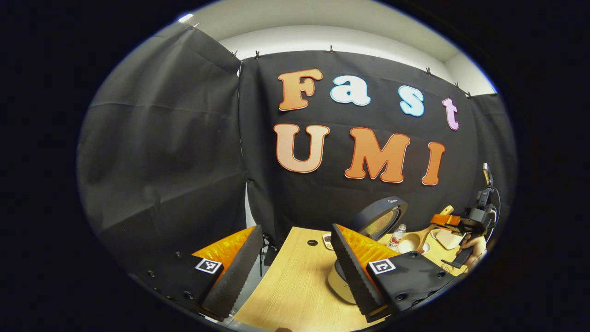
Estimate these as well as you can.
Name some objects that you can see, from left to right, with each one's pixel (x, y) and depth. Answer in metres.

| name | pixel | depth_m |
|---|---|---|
| orange letter | [286, 133] | 0.869 |
| orange letter | [292, 87] | 0.791 |
| blue letter | [356, 93] | 0.702 |
| orange letter | [367, 149] | 0.733 |
| clear plastic bottle | [400, 232] | 0.507 |

